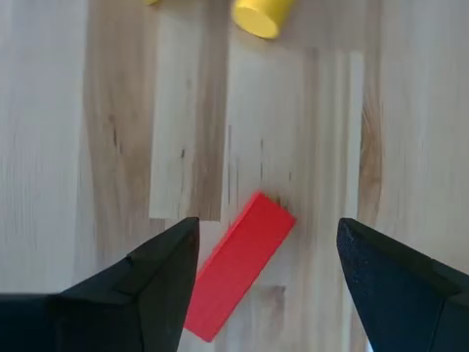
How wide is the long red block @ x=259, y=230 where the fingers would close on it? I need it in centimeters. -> 2.9 cm
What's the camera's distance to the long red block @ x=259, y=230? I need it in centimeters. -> 18.3 cm
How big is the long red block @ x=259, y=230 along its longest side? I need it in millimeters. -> 87 mm
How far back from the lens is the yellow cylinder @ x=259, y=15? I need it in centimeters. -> 17.4 cm
